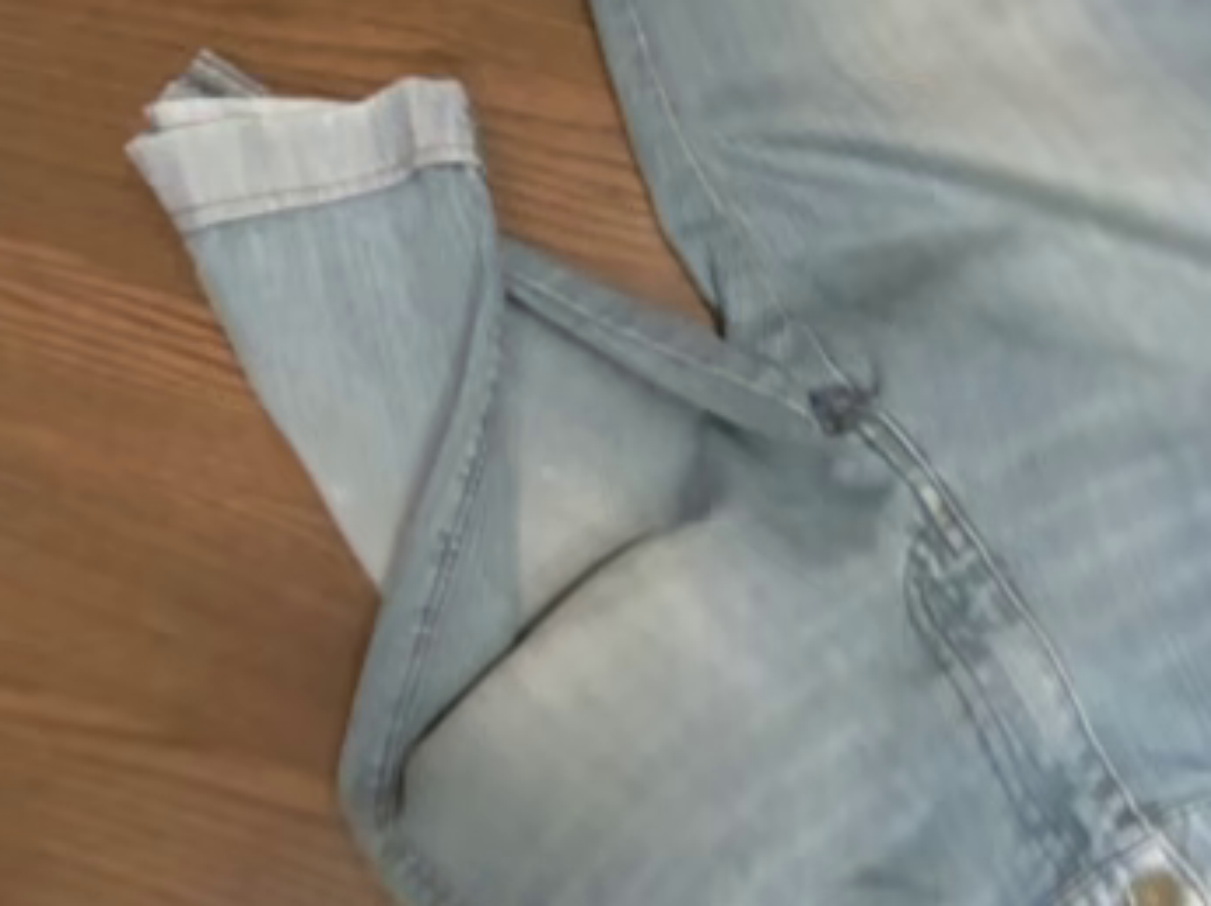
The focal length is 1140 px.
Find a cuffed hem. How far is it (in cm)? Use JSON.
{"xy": [243, 155], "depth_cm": 41.1}
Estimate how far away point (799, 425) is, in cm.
42.6
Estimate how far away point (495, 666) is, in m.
0.434
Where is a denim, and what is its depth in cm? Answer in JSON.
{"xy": [995, 610], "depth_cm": 41.9}
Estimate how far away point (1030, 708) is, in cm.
41.6
